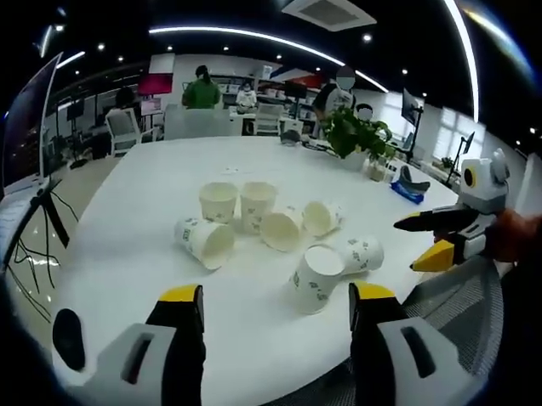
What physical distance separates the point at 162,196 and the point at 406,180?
36.70 inches

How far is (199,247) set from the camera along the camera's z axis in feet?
0.796

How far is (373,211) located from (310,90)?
5271 millimetres

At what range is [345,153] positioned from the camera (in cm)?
80.5

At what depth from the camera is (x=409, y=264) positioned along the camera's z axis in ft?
1.003

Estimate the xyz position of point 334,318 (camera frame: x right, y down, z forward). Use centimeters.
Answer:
(9.2, 16.8, 21.1)

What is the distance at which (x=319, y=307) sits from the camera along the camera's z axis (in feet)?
0.724

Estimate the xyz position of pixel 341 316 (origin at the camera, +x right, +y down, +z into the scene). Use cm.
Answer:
(10.3, 16.8, 21.3)

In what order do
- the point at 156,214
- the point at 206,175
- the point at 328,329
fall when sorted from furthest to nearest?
the point at 206,175 > the point at 156,214 > the point at 328,329

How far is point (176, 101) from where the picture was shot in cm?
347.6

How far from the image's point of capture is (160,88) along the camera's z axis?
189.4 centimetres

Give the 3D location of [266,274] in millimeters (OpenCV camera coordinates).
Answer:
(-7, 115, 273)

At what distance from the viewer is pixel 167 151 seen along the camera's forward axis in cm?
75.7

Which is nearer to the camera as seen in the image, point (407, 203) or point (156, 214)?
point (156, 214)

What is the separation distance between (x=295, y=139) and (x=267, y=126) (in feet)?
6.795

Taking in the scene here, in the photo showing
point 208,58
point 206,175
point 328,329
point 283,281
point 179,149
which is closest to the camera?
point 328,329

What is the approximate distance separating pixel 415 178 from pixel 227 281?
137.6cm

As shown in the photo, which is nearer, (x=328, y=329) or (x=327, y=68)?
(x=328, y=329)

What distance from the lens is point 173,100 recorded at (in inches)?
134.67

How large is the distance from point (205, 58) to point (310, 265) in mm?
5178

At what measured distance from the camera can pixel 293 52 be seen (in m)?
3.642

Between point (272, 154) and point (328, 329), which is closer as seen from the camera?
point (328, 329)

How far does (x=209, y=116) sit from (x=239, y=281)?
108.4cm
